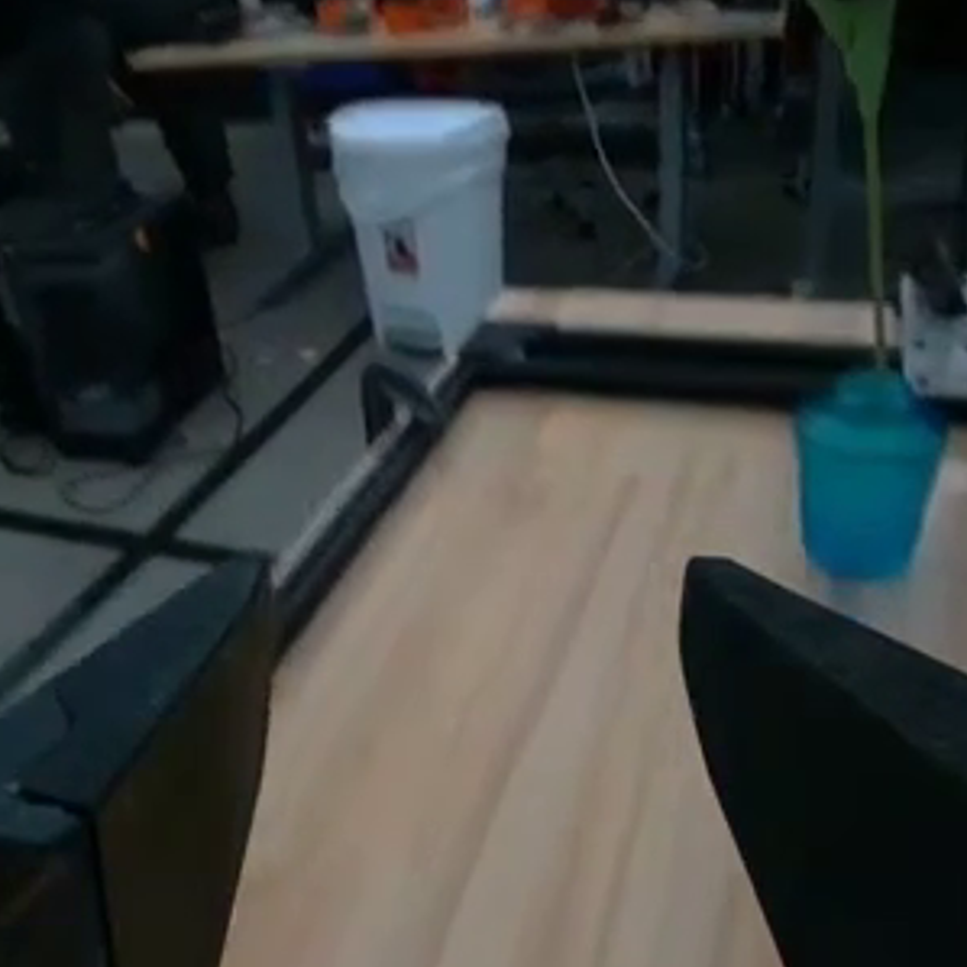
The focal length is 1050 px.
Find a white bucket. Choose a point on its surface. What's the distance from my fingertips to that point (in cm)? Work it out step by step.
Where the fingertips would meet: at (495, 613), depth ~ 11.0 cm
White bucket: at (415, 147), depth ~ 240.7 cm
Forward = object depth - fingertip depth = 240.7 - 11.0 = 229.7 cm
Right of the fingertips ~ 3.0 cm
Down from the fingertips ~ -66.9 cm
Straight-line distance = sqrt(forward**2 + right**2 + down**2) = sqrt(229.7**2 + 3.0**2 + (-66.9)**2) = 239.3 cm
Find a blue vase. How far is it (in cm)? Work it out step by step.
Pixel: (868, 431)
Edges: (869, 373), (869, 580)
Apparent span = 580 - 373 = 207 px
Physical span ~ 10.3 cm
Distance = focal length * physical span / apparent span = 1050 * 10.3 / 207 = 52.2 cm
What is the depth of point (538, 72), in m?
3.19
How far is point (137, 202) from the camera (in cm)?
243.5
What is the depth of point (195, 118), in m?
3.42
